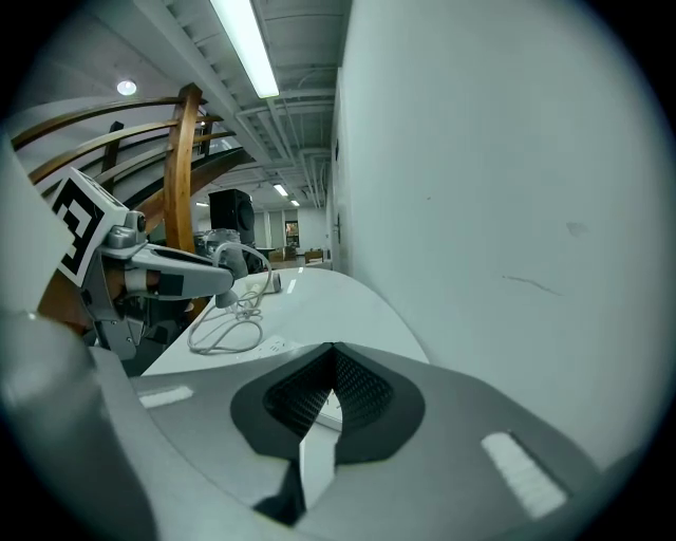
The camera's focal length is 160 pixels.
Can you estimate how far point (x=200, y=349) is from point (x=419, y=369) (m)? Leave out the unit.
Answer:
0.37
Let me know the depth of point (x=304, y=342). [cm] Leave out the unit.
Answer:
29
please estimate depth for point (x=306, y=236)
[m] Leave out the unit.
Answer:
4.12
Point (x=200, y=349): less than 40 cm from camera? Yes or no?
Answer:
Yes.
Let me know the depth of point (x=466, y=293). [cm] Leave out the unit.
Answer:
17
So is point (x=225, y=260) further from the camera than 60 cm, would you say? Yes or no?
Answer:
Yes.
